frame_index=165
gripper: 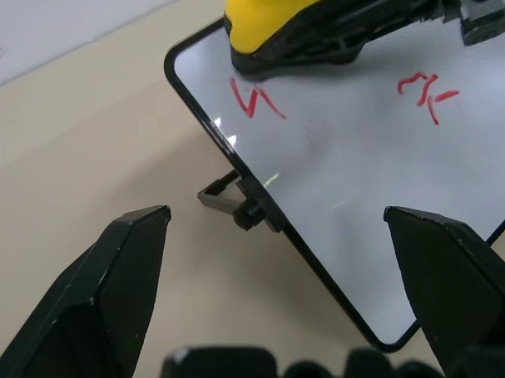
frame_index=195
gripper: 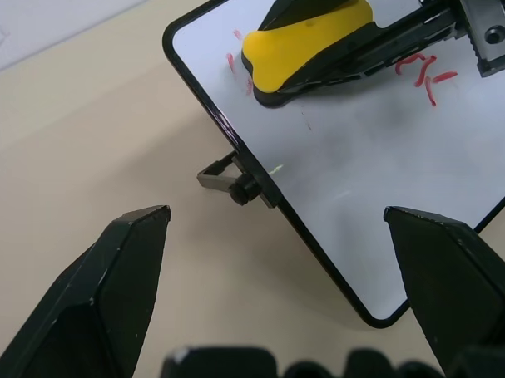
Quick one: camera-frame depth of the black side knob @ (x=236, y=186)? About 16.2 centimeters.
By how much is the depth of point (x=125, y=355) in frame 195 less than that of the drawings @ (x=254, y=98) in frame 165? 9.5 centimeters.
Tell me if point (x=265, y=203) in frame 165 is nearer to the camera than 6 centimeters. No.
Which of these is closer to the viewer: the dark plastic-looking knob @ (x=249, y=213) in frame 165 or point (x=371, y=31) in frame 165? Point (x=371, y=31) in frame 165.
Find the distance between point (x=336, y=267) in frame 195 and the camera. About 16.3 centimeters.
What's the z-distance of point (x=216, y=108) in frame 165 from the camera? About 16.2 centimeters.
